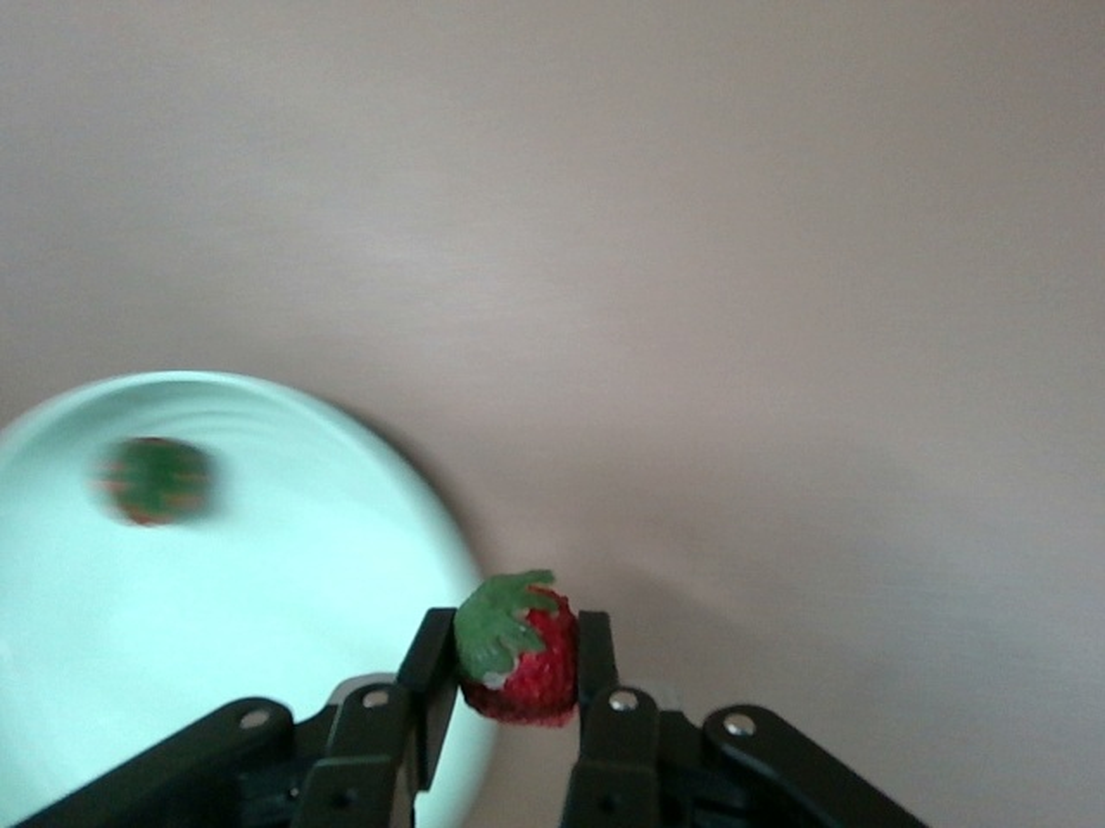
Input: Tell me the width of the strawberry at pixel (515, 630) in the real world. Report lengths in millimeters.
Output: 25 millimeters
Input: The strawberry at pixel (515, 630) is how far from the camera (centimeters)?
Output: 13.7 centimeters
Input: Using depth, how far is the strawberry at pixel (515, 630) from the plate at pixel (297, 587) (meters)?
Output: 0.137 meters
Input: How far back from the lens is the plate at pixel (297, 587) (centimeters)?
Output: 24.3 centimeters
